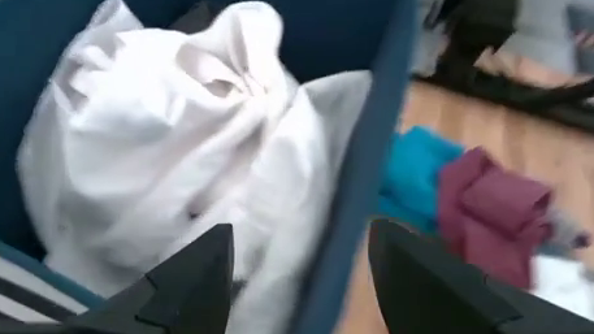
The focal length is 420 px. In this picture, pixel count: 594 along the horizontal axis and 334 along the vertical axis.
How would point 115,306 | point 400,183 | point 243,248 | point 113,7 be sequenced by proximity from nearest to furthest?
point 115,306 → point 243,248 → point 113,7 → point 400,183

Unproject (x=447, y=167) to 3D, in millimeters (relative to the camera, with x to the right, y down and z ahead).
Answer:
(180, 0, 520)

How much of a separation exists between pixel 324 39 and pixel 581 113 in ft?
1.68

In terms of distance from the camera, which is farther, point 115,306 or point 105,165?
point 105,165

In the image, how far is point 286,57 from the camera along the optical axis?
1.586 ft

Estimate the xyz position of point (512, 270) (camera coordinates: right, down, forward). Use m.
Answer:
(0.212, 0.103, 0.429)

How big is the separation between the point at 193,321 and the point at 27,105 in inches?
12.68

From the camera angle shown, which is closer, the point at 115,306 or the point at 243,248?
the point at 115,306

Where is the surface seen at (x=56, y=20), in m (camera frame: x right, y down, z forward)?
(-0.197, -0.121, 0.330)

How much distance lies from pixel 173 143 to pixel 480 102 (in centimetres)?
60.2

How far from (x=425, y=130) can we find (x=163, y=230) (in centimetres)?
40.5

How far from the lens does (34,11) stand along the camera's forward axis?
1.012ft

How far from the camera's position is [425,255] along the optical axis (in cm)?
8.5

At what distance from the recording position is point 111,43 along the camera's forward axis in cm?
34.0

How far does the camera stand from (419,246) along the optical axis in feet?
0.30

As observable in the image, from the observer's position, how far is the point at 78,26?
13.95 inches

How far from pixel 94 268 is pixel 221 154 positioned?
129 millimetres

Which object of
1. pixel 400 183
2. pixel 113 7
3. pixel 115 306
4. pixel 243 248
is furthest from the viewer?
pixel 400 183

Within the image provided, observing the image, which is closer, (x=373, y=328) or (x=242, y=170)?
(x=242, y=170)

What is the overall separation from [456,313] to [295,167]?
0.21 metres

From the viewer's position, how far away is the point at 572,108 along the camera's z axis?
72.8 cm

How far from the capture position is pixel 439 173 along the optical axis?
0.52 metres

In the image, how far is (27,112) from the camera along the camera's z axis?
0.31 metres
